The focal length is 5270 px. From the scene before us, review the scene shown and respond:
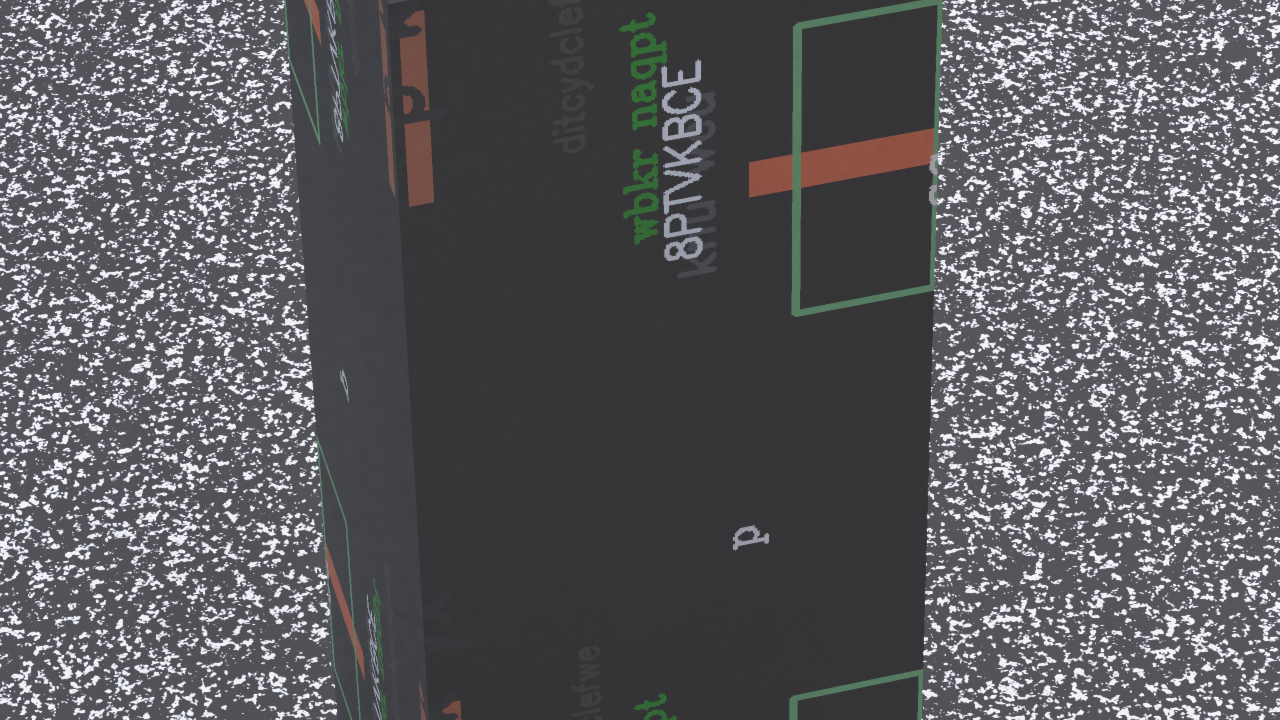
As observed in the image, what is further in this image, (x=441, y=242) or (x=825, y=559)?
(x=825, y=559)

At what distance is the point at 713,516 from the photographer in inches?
28.32

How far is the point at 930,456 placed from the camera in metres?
0.891

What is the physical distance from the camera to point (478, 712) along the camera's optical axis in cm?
73.2

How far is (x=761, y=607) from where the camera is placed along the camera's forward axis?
28.87 inches

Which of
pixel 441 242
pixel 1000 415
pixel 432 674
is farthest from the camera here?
pixel 1000 415

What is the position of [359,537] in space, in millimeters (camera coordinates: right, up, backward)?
(-41, -26, -764)

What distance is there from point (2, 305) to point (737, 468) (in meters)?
0.245

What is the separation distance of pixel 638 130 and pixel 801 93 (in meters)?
0.022

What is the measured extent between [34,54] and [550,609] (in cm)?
28.9

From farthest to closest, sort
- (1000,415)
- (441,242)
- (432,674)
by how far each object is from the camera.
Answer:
(1000,415) → (432,674) → (441,242)

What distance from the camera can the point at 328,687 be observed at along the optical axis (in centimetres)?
85.1

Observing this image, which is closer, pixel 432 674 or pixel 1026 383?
pixel 432 674

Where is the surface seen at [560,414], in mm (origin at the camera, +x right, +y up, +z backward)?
(-11, -7, -700)

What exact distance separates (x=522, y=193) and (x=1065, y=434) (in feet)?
0.787

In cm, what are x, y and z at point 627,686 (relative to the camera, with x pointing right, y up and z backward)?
(-0.2, -4.6, -73.6)

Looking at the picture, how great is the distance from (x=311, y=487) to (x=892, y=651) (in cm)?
16.9

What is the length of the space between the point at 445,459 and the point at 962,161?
26.9cm

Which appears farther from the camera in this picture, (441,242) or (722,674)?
(722,674)

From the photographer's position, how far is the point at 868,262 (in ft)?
2.287

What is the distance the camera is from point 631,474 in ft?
2.330

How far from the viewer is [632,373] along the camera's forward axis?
2.291 feet

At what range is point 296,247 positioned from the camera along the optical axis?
935 millimetres
